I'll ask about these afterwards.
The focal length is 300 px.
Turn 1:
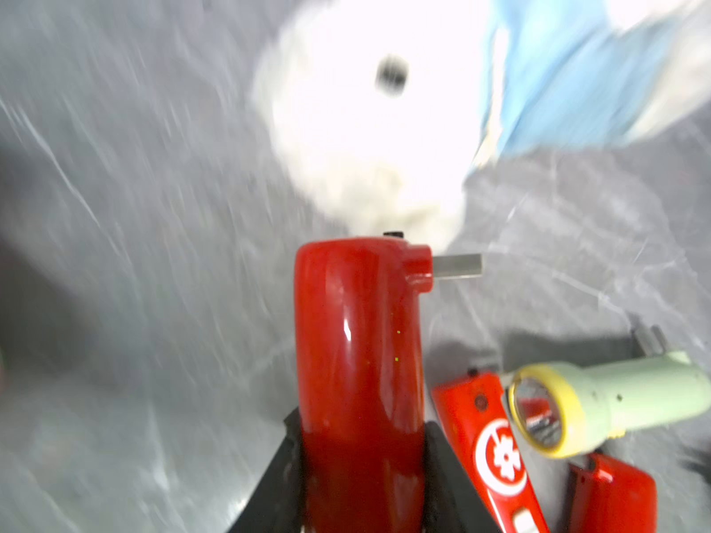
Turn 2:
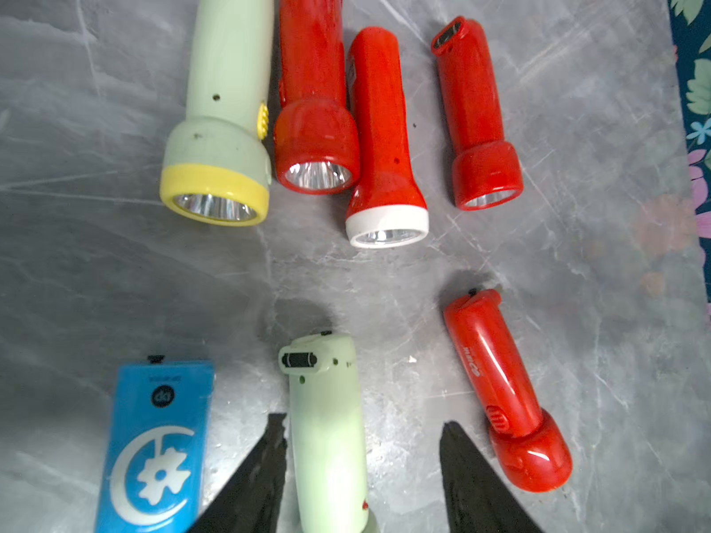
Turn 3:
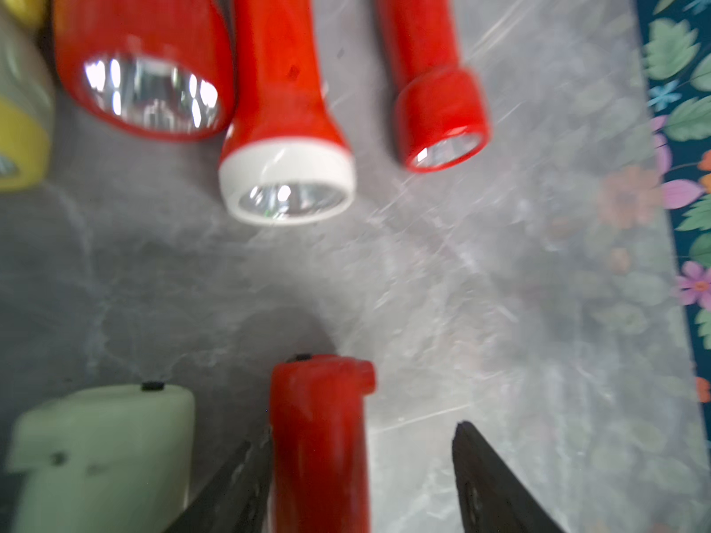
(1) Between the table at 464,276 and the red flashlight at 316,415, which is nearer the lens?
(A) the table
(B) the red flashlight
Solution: (B) the red flashlight
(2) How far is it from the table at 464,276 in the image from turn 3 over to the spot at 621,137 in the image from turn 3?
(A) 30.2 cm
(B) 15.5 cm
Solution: (A) 30.2 cm
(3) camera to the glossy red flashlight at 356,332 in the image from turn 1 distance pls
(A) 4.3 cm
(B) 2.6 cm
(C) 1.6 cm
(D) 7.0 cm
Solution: (D) 7.0 cm
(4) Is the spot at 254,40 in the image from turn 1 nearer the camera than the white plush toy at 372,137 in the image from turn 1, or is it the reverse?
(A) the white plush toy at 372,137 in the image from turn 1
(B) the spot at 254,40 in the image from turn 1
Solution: (A) the white plush toy at 372,137 in the image from turn 1
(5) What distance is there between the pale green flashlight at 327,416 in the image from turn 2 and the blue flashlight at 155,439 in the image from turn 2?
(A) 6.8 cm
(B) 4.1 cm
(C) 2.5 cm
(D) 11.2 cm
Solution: (A) 6.8 cm
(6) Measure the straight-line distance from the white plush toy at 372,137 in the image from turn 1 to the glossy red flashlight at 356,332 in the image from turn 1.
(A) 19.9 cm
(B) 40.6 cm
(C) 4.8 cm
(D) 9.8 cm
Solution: (D) 9.8 cm
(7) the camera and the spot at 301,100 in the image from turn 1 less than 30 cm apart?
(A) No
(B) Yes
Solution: (B) Yes
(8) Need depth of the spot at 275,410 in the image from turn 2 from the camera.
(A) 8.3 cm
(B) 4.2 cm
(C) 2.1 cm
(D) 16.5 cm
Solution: (D) 16.5 cm
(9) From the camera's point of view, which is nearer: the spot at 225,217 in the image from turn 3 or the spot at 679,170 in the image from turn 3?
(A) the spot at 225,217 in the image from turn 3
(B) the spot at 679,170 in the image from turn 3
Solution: (A) the spot at 225,217 in the image from turn 3
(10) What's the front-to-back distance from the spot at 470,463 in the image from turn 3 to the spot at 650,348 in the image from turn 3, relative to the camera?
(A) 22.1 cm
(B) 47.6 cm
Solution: (A) 22.1 cm
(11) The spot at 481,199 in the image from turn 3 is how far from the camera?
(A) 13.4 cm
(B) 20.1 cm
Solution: (B) 20.1 cm
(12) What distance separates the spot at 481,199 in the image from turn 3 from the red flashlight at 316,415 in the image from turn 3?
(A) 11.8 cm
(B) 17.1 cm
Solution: (B) 17.1 cm
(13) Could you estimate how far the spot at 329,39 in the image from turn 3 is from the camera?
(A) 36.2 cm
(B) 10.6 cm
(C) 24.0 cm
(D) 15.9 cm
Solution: (D) 15.9 cm
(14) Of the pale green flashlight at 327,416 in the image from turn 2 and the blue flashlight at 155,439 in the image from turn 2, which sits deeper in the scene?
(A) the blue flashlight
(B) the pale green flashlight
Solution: (B) the pale green flashlight
